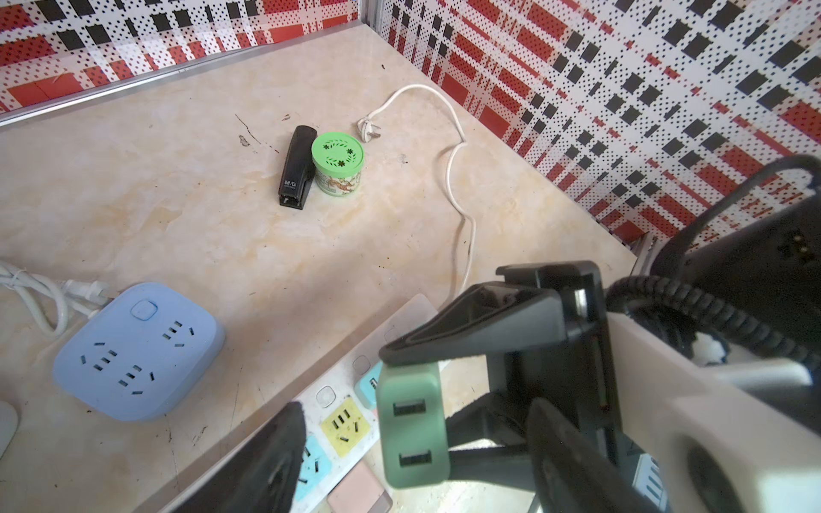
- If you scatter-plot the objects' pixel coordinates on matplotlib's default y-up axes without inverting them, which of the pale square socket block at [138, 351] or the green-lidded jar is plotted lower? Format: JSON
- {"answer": "the green-lidded jar"}
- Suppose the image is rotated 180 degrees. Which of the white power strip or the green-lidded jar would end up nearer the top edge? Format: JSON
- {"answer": "the white power strip"}
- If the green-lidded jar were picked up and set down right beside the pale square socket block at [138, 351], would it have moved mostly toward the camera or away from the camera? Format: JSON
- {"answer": "toward the camera"}
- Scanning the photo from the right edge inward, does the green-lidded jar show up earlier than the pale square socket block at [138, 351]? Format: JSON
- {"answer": "yes"}
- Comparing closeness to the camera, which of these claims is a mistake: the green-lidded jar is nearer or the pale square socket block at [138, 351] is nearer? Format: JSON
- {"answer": "the green-lidded jar is nearer"}
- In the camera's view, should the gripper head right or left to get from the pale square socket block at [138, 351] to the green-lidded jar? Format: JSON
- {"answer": "right"}
